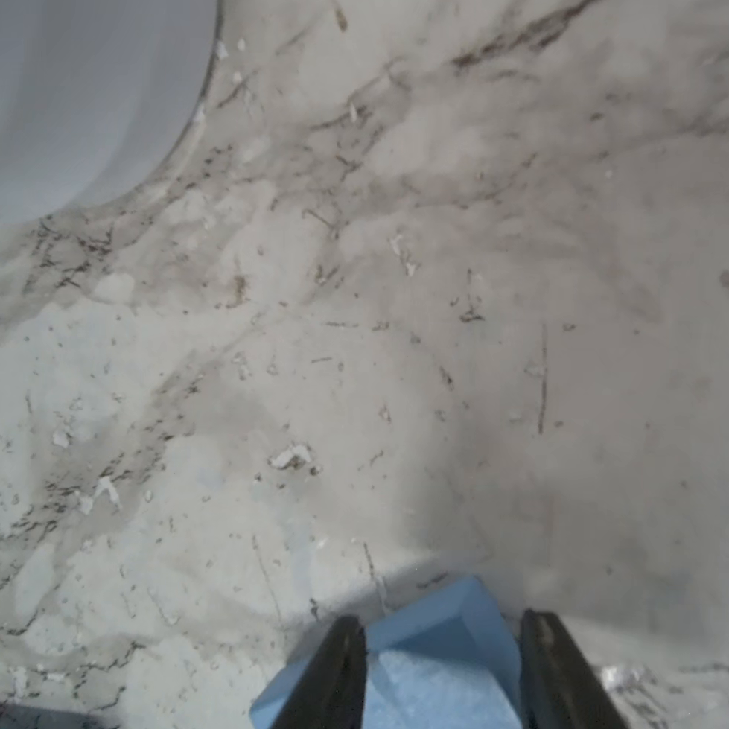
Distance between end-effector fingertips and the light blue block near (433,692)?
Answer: 9 millimeters
